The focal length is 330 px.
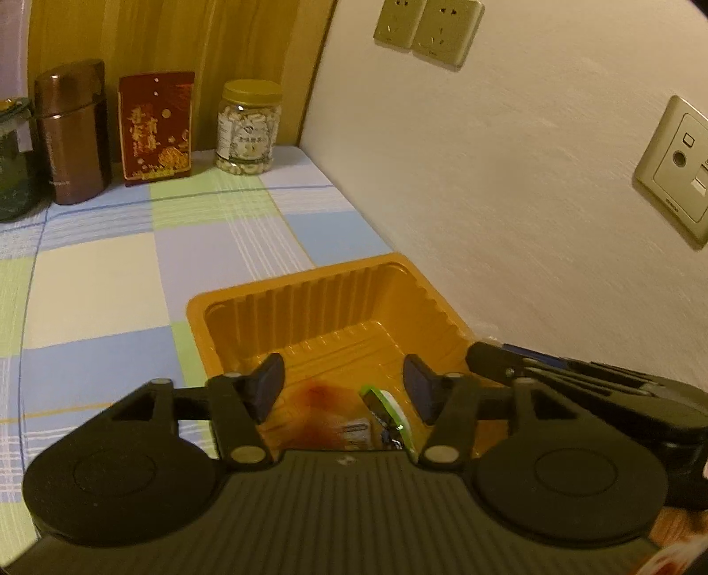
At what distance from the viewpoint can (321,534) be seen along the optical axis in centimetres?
4.0

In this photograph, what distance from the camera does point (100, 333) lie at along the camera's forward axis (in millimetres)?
242

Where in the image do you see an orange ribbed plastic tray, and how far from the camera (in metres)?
(310,305), 0.280 metres

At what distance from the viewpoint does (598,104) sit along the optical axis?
0.18 meters

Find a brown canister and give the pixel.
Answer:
[73, 133]

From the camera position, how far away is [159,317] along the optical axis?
10.84 inches

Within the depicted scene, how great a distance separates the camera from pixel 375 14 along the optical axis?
0.36 metres

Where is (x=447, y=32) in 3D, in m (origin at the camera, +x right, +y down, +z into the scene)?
(0.114, -0.275, 0.279)

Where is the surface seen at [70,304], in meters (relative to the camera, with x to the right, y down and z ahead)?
(-0.277, 0.024, 0.249)

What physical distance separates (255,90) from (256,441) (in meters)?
0.48

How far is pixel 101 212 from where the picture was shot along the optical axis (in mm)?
347

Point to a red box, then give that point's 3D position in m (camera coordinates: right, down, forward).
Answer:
(157,128), at (-0.252, -0.205, 0.362)

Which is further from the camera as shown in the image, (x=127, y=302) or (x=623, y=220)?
(x=127, y=302)

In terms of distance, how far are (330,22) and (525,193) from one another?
1.473ft

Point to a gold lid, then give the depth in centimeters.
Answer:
(252, 92), 40.4 centimeters

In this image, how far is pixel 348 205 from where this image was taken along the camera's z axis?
494 millimetres

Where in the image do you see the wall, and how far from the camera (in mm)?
(509, 199), 284 mm

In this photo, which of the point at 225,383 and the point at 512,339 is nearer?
the point at 225,383

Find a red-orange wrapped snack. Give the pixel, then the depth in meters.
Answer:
(319,412), 0.254 meters

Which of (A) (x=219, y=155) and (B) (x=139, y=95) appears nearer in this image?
(B) (x=139, y=95)

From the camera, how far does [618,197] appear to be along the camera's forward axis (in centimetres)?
19.2

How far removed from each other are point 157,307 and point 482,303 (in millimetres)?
332

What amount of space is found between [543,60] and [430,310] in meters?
0.26
